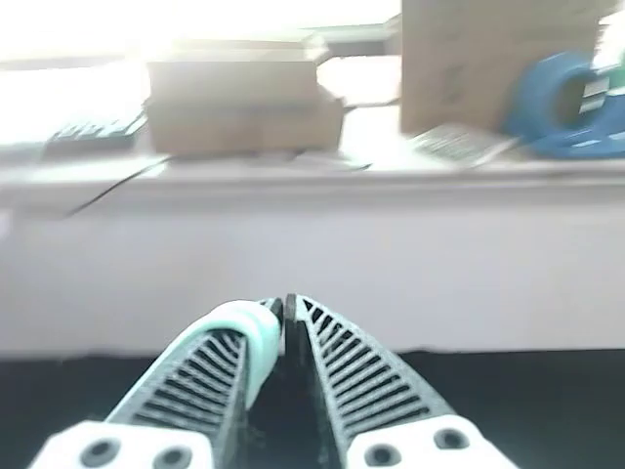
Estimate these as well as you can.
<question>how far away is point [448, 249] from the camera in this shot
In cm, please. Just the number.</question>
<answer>41.2</answer>
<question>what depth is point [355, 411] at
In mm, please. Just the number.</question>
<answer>88</answer>
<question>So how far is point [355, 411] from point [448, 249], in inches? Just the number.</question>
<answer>13.5</answer>
